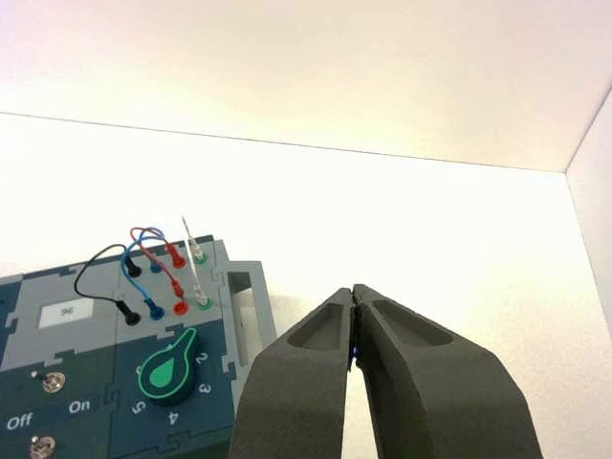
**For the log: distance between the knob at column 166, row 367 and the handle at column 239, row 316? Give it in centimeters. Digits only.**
9.7

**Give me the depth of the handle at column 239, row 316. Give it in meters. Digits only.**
0.433

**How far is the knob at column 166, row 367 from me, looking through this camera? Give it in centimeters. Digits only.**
35.3

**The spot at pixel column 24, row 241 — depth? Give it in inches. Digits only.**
20.7

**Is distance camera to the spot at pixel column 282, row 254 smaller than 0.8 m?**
yes

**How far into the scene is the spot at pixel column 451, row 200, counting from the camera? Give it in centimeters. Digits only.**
56.3

